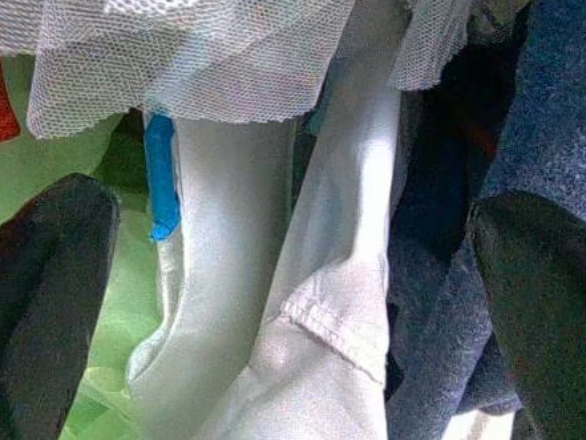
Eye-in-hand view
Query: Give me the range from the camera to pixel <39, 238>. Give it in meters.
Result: ~0.071 m.
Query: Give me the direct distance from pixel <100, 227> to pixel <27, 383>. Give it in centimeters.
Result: ~3.2 cm.
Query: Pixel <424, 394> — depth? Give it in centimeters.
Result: ~18.1 cm.
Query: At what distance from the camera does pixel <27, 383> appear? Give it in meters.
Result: ~0.064 m.
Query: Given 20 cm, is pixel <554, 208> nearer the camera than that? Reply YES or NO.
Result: YES.
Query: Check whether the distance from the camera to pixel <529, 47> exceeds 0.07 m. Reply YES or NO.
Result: YES.
